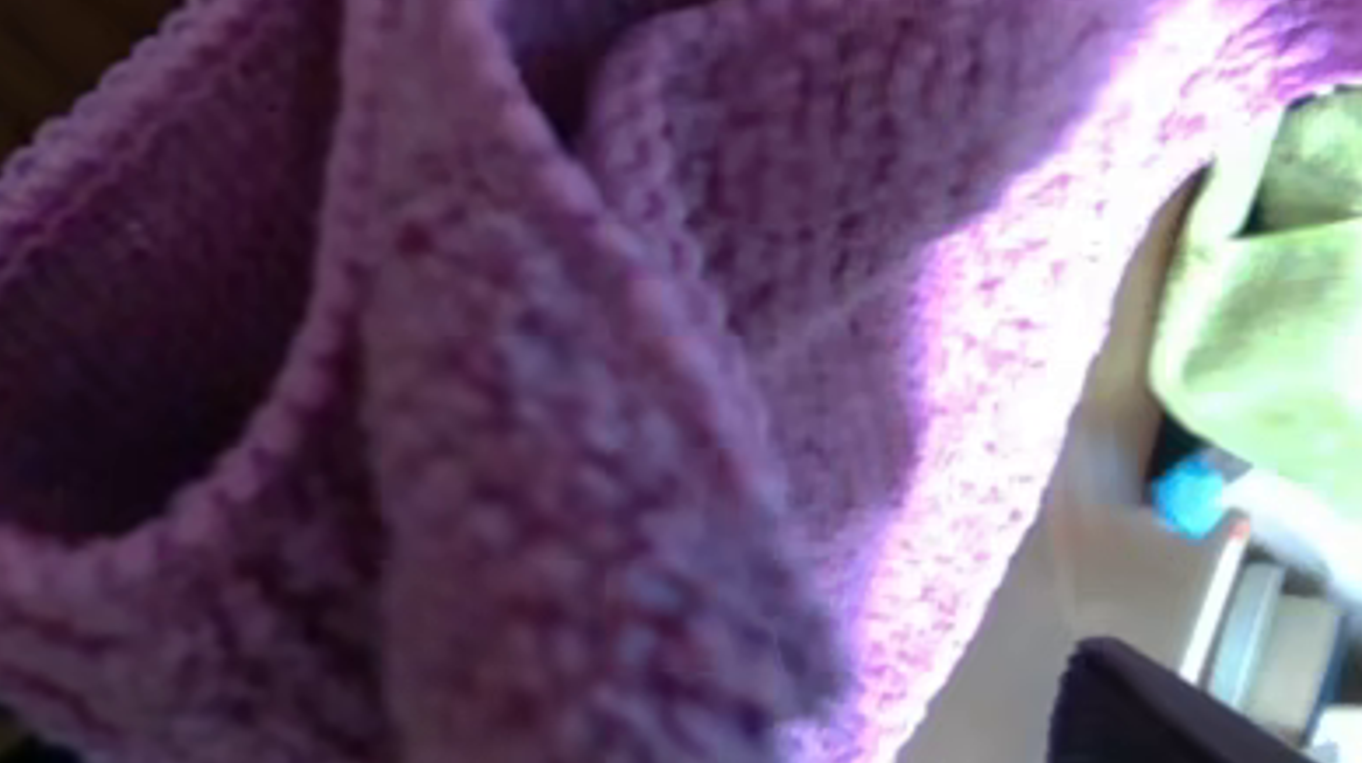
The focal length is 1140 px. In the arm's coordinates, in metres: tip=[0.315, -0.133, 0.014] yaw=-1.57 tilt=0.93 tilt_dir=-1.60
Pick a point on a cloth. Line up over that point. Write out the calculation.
Cloth: pixel (453, 397)
Spot straight below the gripper: (357, 552)
Error right in the image ≈ -0.022 m, after correcting for the viewing angle (in raw pixels, the point is right of the landing spot)
Error up in the image ≈ 0.044 m
Image right, in the arm's axes = (cos(yaw), sin(yaw)) = (cos(-1.57), sin(-1.57)) = (0.001, -1.000)
Image up, in the arm's axes = (-sin(yaw), cos(yaw)) = (1.000, 0.001)
Move = error right × image right + error up × image up = -0.022 × (0.001, -1.000) + 0.044 × (1.000, 0.001) = (0.044, 0.022) m
Target = tip + move = (0.315, -0.133) + (0.044, 0.022) = (0.359, -0.111) m
Distance to move = √(0.044² + 0.022²) = 0.049 m
Lined up before the move (within 0.02 m)? 0.049 ≥ 0.02, so no
